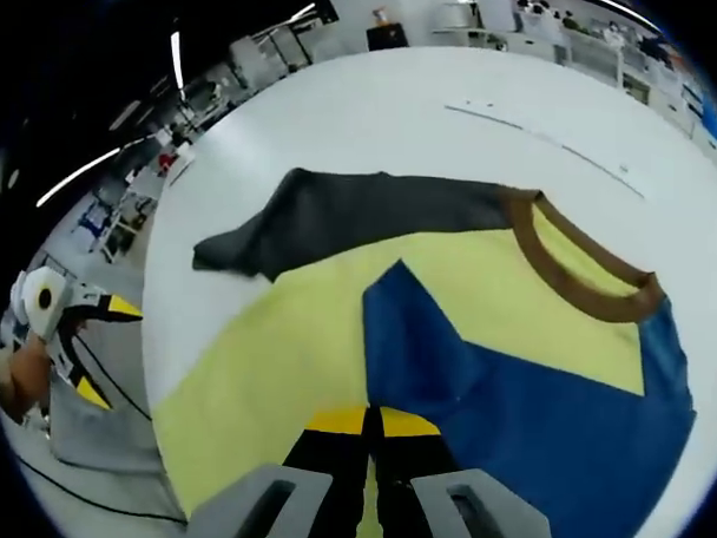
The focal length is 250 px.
the collar located at (576,254) z-depth (centimeters)	11.9
the blue sleeve located at (528,401) to the surface at (227,443) straight line (centimeters)	20.8
the surface at (227,443) z distance from camera (centimeters)	13.9
true distance the collar located at (576,254) to the surface at (488,153) (centimeters)	12.8
camera range to the surface at (517,317) (centimeters)	11.8
the surface at (447,144) depth beyond the blue sleeve located at (528,401) (centimeters)	13.1
less depth (the surface at (497,297) vs the surface at (399,171))	surface at (497,297)
Euclidean the surface at (399,171)–the surface at (447,144) (centimeters)	6.4
